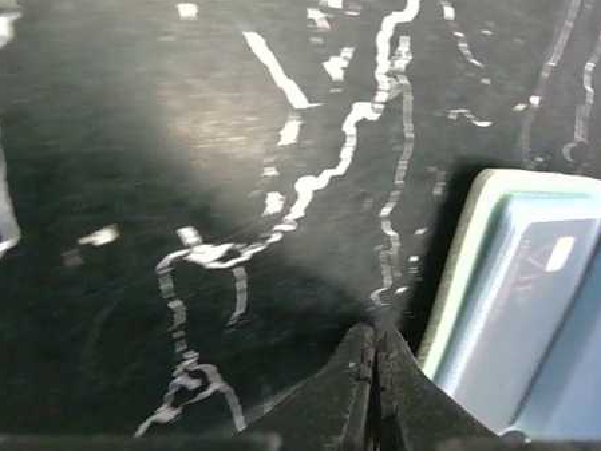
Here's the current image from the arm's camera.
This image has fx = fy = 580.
[request] What's the depth to the spot at (315, 177)? I need it in millimetres. Digits only.
[reply] 120
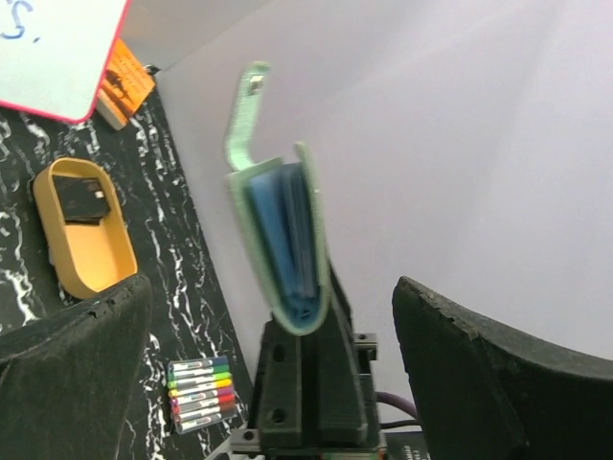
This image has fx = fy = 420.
[request] What's the depth to the spot at (488, 309)? I need it in millimetres. Digits only.
[reply] 680
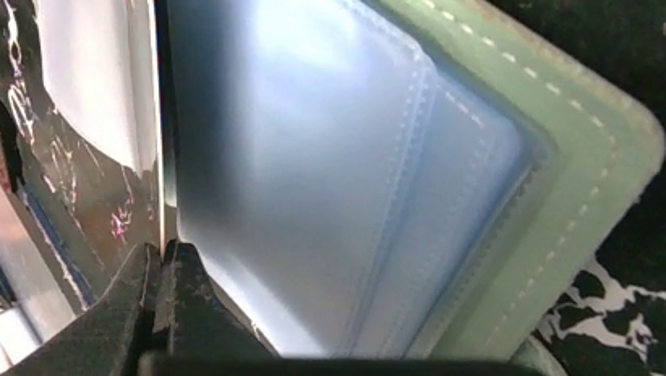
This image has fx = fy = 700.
[request] What's the depth to the spot at (310, 281)? I need it in millimetres. Digits only.
[reply] 134
